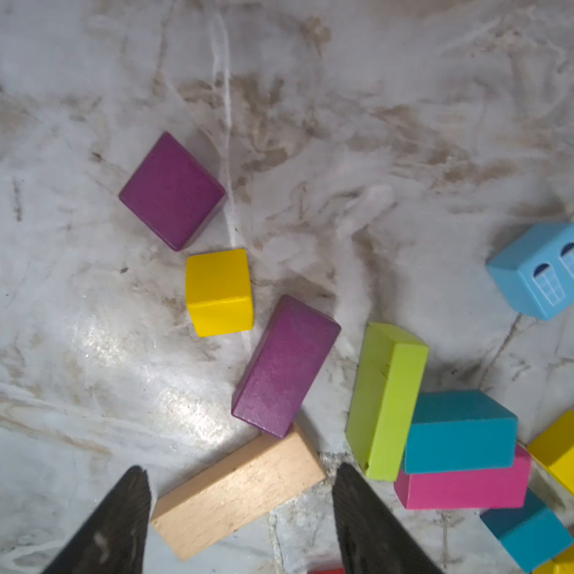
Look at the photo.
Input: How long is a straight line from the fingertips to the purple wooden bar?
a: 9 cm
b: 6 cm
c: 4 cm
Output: b
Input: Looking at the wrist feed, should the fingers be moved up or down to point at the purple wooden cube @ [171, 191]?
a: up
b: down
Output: a
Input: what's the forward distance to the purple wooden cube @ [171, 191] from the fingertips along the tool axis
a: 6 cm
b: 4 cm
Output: a
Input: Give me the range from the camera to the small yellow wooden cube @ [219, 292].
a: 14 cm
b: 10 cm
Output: a
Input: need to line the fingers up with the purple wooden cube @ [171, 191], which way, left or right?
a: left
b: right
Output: a
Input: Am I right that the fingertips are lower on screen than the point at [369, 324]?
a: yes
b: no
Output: a
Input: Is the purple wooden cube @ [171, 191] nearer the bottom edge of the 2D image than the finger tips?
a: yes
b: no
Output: b
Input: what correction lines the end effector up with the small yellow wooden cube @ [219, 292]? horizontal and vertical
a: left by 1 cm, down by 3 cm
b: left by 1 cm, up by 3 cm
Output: b
